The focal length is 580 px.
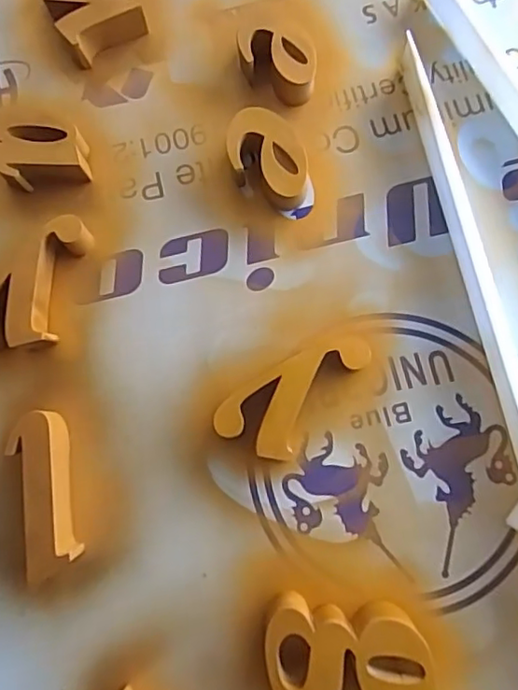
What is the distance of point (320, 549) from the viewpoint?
20.13 inches

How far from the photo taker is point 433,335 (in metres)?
0.525

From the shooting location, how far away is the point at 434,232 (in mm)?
536

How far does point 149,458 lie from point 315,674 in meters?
0.205

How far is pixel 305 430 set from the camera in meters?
0.522

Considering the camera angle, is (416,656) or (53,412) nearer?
(416,656)

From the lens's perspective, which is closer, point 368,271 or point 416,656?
point 416,656

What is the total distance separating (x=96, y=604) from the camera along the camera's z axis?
51.6cm

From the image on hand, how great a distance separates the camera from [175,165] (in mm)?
553

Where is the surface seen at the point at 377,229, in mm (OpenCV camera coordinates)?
(111, -113, 535)

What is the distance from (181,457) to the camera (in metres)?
0.524

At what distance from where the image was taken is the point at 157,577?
516 mm

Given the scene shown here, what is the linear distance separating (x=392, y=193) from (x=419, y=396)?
189 millimetres

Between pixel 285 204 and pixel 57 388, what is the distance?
27.0 cm

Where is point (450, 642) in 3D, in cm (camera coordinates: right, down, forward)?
(15.2, 23.0, 50.6)

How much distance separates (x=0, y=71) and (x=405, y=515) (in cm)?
59.2

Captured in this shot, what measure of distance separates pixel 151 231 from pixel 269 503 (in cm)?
26.8

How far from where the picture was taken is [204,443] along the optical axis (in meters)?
0.524

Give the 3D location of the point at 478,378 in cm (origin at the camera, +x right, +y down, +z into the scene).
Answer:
(19.1, 2.4, 52.0)

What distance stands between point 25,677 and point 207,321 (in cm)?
32.3
